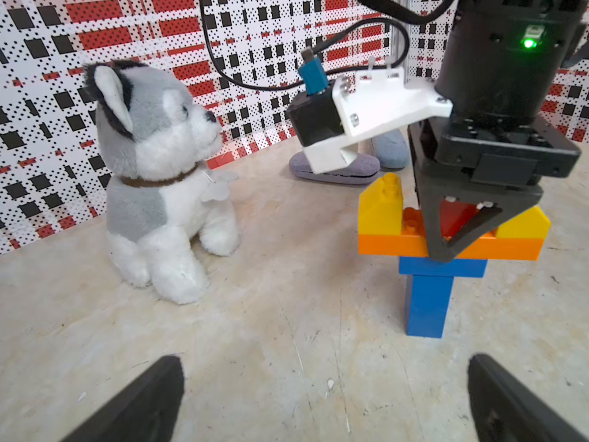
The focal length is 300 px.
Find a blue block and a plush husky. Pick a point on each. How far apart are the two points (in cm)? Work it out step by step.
Blue block: pixel (468, 268), depth ≈ 22.6 cm
Plush husky: pixel (156, 132), depth ≈ 27.7 cm
Offset across the image ≈ 28.7 cm
Depth offset = 27.7 - 22.6 = 5.1 cm
Straight-line distance = √(offset across the image² + depth offset²) = √(28.7² + 5.1²) = 29.1 cm
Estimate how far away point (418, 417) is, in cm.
22.9
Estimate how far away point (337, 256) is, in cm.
37.3
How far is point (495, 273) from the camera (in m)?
0.330
